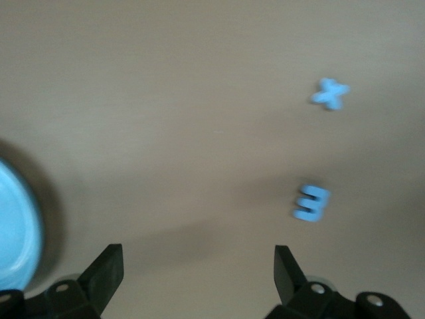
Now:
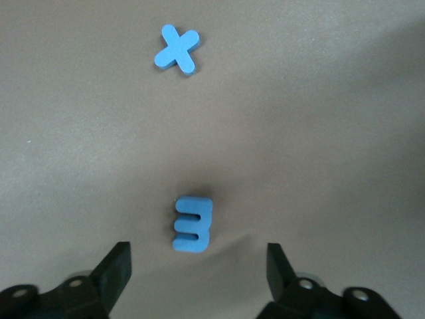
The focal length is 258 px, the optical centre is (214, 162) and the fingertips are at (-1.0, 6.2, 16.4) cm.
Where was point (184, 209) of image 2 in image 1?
[309, 191]
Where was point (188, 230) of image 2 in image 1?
[306, 206]
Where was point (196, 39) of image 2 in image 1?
[348, 91]
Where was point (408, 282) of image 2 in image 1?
out of view
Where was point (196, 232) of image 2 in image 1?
[313, 208]
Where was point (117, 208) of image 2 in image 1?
[263, 185]
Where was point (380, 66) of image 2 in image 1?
out of view
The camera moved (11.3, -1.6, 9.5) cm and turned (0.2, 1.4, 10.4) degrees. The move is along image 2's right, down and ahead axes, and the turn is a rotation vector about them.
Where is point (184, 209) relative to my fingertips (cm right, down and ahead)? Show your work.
Match in image 1: (309, 191)
Lens distortion: small
Corrected for the turn = (309, 191) rotated by (-0.2, -1.4, -10.4) degrees = (306, 175)
Disparity in x = 306 − 184 = 122 px
Pixels from centre = 306 − 214 = 92 px
Depth = (focal length × move right − pixels from centre × move ahead) ÷ disparity = (258 × 11.3 − 92 × 9.5) ÷ 122 = (2915.4 − 874) ÷ 122 = 2041.4 ÷ 122 = 16.7 cm
Right of the camera = (x − centre x) × depth ÷ focal length = (184 − 214) × 16.7 ÷ 258 = -1.9 cm
Down from the camera = (y − centre y) × depth ÷ focal length = (209 − 162) × 16.7 ÷ 258 = 3.0 cm
From the fingertips = (right, down, depth) − fingertips = (-1.9, 3.0, 16.7) − (-1.0, 6.2, 16.4) = (-0.9, -3.2, 0.3) cm
Between the fingers? no
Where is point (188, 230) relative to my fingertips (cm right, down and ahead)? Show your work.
Match in image 1: (306, 206)
Lens distortion: small
Corrected for the turn = (306, 206) rotated by (-0.2, -1.4, -10.4) degrees = (305, 190)
Disparity in x = 305 − 188 = 117 px
Pixels from centre = 305 − 214 = 91 px
Depth = (focal length × move right − pixels from centre × move ahead) ÷ disparity = (258 × 11.3 − 91 × 9.5) ÷ 117 = (2915.4 − 864.5) ÷ 117 = 2050.9 ÷ 117 = 17.5 cm
Right of the camera = (x − centre x) × depth ÷ focal length = (188 − 214) × 17.5 ÷ 258 = -1.8 cm
Down from the camera = (y − centre y) × depth ÷ focal length = (230 − 162) × 17.5 ÷ 258 = 4.6 cm
From the fingertips = (right, down, depth) − fingertips = (-1.8, 4.6, 17.5) − (-1.0, 6.2, 16.4) = (-0.8, -1.6, 1.1) cm
Between the fingers? maybe
